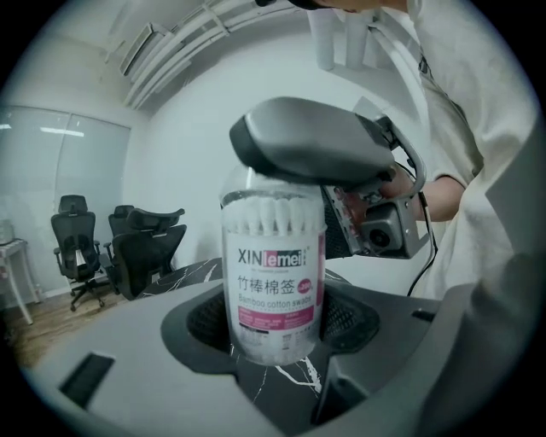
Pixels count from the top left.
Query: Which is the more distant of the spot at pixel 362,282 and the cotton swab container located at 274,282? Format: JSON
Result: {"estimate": "spot at pixel 362,282"}
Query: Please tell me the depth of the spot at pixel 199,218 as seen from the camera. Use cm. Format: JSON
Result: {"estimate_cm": 102.9}
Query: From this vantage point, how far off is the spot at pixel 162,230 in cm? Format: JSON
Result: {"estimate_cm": 65.9}
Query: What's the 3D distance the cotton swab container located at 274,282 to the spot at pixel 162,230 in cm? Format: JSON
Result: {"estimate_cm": 90.9}
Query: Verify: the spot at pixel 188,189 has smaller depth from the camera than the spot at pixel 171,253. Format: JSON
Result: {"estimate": false}
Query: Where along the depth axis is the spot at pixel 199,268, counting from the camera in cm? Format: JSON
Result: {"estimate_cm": 59.3}
